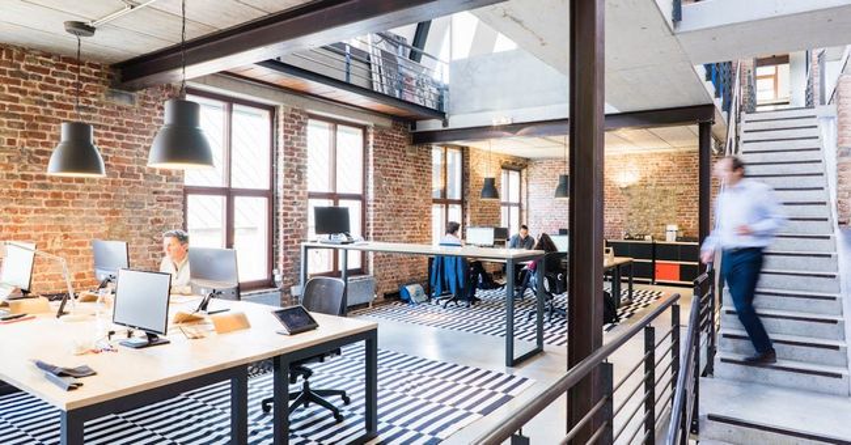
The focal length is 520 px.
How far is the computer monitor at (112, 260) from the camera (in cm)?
385.2
